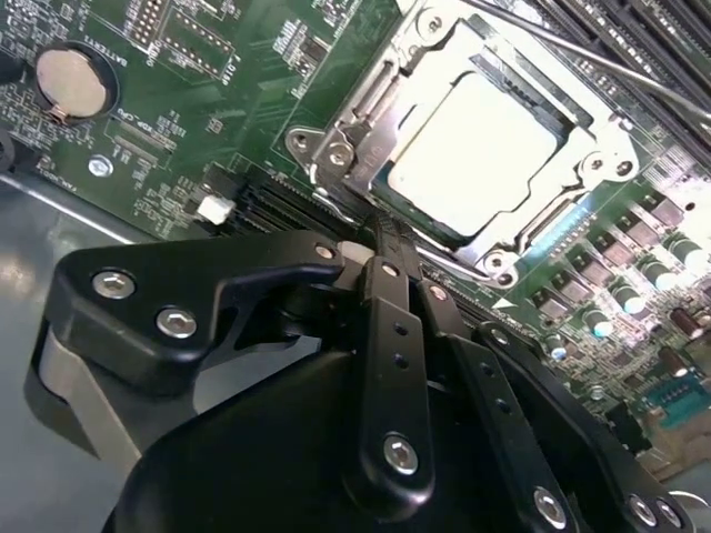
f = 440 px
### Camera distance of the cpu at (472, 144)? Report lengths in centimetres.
Approximately 13.7 centimetres.

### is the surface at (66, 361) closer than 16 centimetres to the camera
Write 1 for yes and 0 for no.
1

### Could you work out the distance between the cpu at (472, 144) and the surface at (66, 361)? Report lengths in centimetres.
Estimated: 11.9 centimetres.

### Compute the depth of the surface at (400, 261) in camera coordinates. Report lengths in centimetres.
Its depth is about 13.0 centimetres.

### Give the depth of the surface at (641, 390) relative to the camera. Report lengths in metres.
Roughly 0.205 metres.

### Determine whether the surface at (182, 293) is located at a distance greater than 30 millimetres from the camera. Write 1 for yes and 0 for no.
1

